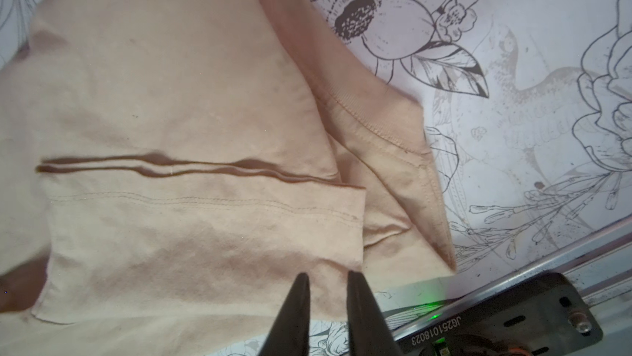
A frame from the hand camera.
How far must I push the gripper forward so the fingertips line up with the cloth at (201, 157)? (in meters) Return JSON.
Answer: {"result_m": 0.065}
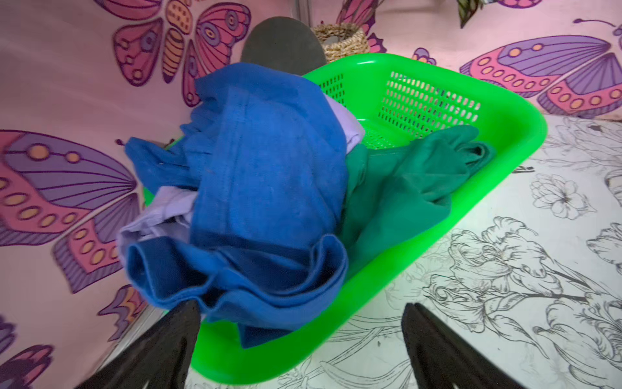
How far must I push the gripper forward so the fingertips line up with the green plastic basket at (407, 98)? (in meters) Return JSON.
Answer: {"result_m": 0.297}
